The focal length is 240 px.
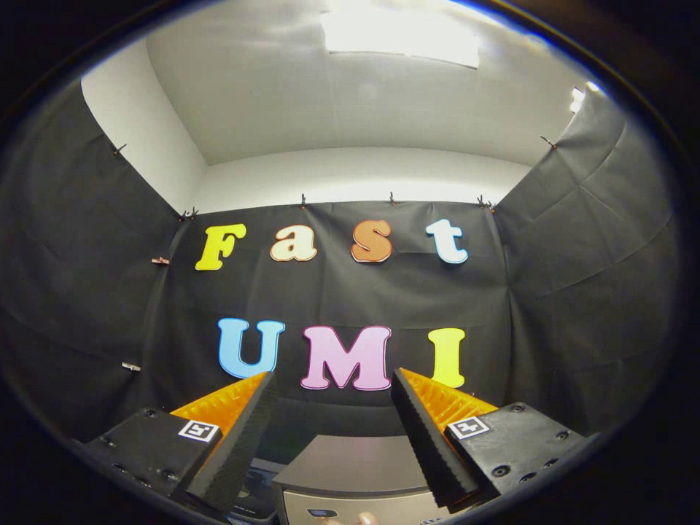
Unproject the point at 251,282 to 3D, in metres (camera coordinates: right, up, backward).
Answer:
(-0.465, -0.106, -1.056)

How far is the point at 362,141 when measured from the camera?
238.0cm

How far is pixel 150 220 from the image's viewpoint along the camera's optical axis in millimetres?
1006

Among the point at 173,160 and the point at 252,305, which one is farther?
the point at 173,160

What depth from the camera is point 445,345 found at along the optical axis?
869 mm

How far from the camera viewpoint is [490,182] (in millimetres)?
2216

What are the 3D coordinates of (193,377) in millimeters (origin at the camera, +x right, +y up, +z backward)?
(-699, -589, -783)

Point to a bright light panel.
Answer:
[403, 33]

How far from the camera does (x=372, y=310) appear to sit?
3.189 ft

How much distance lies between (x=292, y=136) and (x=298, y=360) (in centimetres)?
253.2

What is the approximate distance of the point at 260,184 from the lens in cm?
218.4

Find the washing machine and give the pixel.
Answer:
(352, 462)

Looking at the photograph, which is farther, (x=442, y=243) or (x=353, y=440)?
(x=442, y=243)

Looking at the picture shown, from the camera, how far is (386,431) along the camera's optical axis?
2.228 ft

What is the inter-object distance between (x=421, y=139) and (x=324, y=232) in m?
2.090

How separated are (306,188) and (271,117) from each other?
1.061 m

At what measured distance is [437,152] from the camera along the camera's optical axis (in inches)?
97.64

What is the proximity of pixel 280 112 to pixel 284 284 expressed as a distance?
7.078 feet

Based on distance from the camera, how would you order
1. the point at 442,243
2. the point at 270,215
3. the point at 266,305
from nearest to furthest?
the point at 266,305 < the point at 442,243 < the point at 270,215
